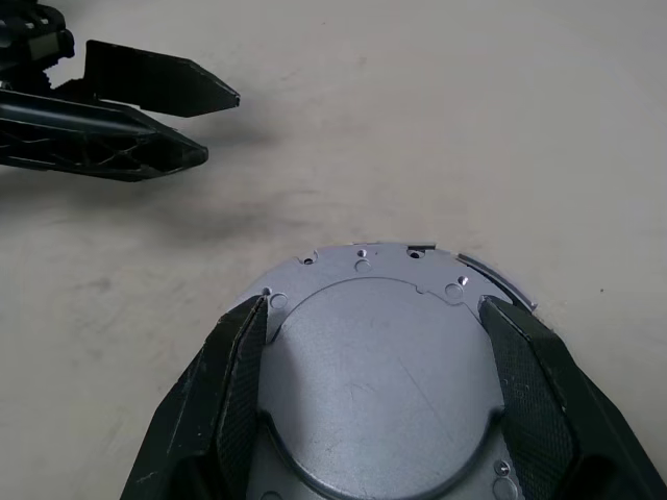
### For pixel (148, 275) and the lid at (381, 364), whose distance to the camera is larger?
pixel (148, 275)

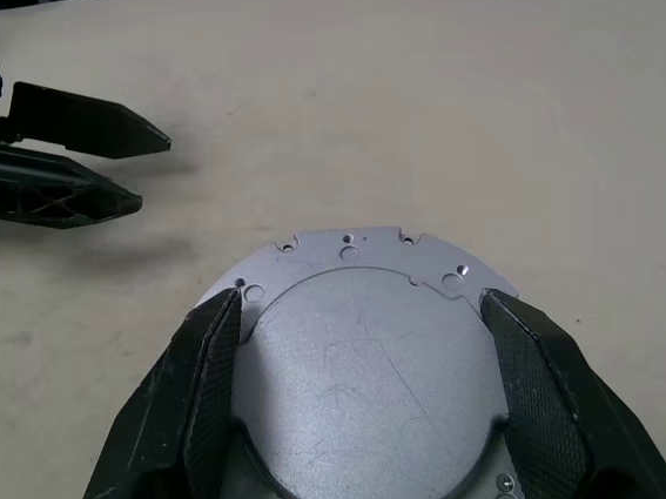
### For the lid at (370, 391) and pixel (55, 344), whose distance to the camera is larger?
pixel (55, 344)

